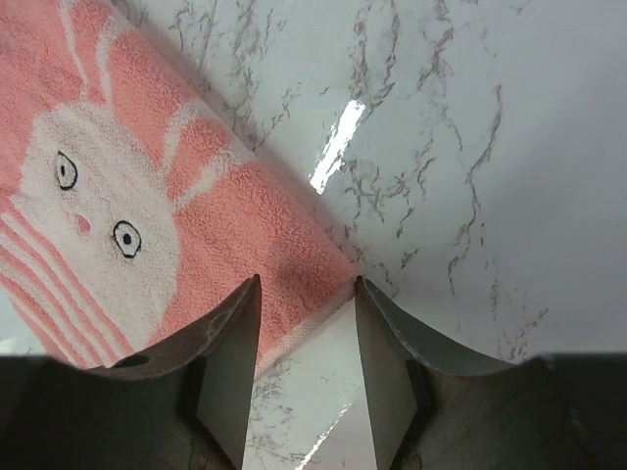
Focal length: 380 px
**depth from camera for the point at column 525, row 450
Tell me briefly.**
About 0.038 m from the camera.

**depth from camera for the point at column 455, row 172
Tell me briefly.**
About 0.126 m from the camera.

**depth from camera for the point at column 98, row 297
Tell me briefly.**
About 0.226 m from the camera.

